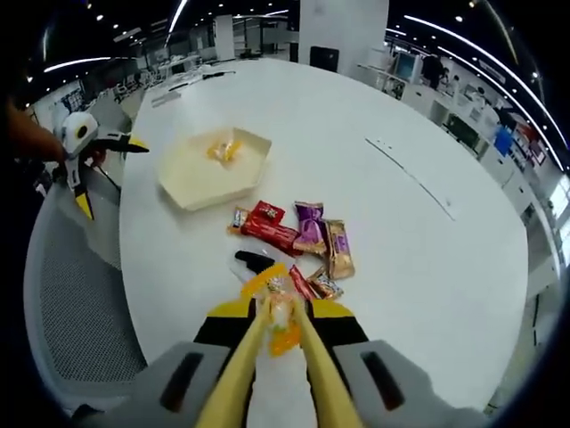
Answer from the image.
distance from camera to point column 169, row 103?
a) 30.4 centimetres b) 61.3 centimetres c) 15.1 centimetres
b)
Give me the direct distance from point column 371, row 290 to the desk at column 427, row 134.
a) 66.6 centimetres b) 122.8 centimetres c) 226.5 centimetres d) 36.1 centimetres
a)
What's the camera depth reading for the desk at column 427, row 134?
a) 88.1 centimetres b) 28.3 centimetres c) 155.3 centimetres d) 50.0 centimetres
d)
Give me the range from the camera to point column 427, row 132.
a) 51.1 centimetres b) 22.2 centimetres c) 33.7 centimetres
a)
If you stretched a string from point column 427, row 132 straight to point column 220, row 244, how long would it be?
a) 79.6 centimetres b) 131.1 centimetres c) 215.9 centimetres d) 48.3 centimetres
a)
